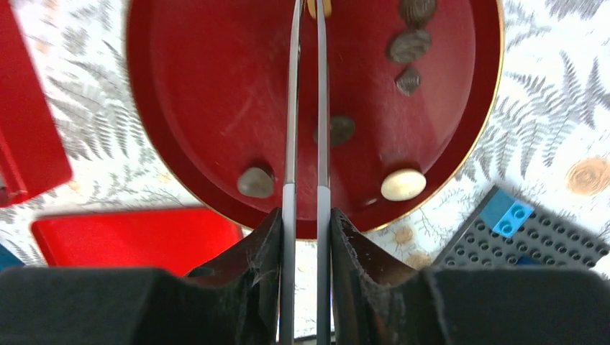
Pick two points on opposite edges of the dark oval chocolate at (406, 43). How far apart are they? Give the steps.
Real size ~ 2.3 cm
Opposite edges: (398, 35), (419, 56)
Size in the image = sqrt((419 - 398)**2 + (56 - 35)**2) = 30 px
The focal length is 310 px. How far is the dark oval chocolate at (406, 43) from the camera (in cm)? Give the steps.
Depth = focal length * real size / size in the image = 310 * 2.3 / 30 = 23.8 cm
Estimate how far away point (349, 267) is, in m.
0.078
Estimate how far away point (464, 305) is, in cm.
3.1
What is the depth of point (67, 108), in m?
0.308
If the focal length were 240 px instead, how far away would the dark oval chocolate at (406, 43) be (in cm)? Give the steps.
Depth = focal length * real size / size in the image = 240 * 2.3 / 30 = 18.4 cm
